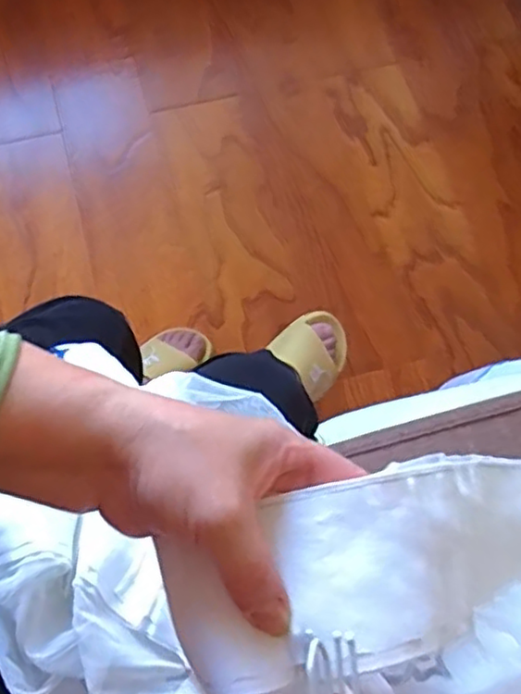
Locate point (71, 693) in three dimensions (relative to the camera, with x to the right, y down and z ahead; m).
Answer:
(-0.095, 0.172, 0.332)

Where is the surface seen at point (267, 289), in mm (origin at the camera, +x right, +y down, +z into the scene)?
(12, -99, 1091)

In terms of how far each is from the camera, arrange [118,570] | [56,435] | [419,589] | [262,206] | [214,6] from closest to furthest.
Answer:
[56,435] → [419,589] → [118,570] → [262,206] → [214,6]

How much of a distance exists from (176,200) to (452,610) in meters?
0.965

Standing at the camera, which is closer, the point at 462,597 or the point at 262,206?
the point at 462,597

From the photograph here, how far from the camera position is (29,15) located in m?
1.230

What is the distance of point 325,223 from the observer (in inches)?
44.88

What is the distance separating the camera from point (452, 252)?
45.11 inches

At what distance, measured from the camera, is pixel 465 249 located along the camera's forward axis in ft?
3.769

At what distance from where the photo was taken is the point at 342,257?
1125 mm

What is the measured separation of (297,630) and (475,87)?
48.34 inches

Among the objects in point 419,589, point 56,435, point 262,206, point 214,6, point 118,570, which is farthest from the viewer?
point 214,6

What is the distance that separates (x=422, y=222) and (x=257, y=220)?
0.966 ft

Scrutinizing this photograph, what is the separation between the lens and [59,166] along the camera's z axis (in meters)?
1.153

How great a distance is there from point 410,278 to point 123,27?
0.755m

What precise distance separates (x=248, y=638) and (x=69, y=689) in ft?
0.437

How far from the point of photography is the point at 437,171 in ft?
3.895

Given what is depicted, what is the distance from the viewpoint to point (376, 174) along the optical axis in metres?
1.180

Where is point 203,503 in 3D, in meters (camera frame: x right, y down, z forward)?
(-0.021, 0.056, 0.239)

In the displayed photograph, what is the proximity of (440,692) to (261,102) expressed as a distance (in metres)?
1.053

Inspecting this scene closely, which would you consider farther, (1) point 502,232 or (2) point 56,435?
(1) point 502,232

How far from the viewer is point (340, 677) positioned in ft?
0.820

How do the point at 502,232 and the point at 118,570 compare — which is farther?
the point at 502,232
